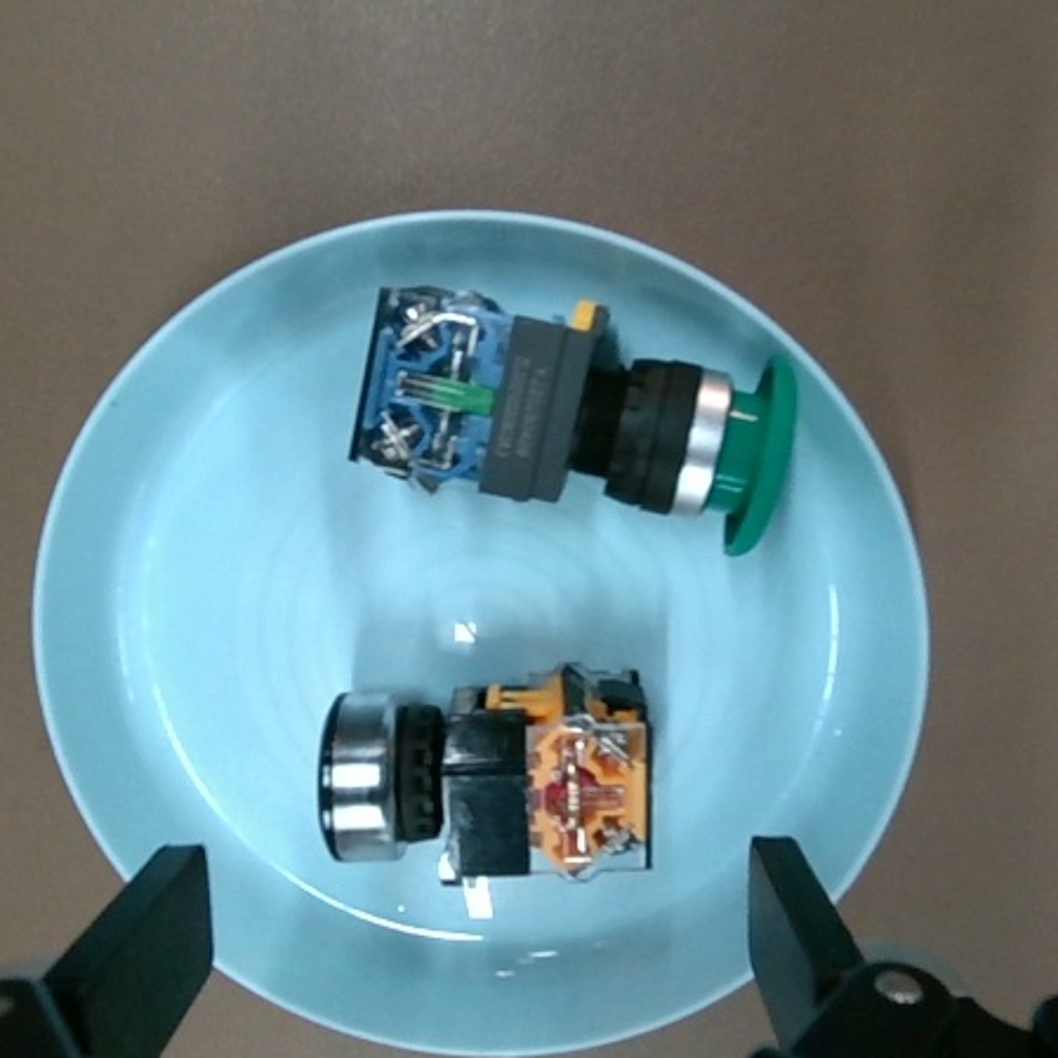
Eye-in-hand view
<question>What is the longest measurement of the green cap near 757,455, in m?</question>
<answer>0.037 m</answer>
<question>Find the depth of the small orange switch near 488,788. I need it in m.</question>
<answer>0.180 m</answer>
<question>Give an estimate of the distance between the small orange switch near 488,788 and the green cap near 757,455. I need it in m.</question>
<answer>0.083 m</answer>
<question>Can I get the width of the green cap near 757,455, in m?</question>
<answer>0.012 m</answer>
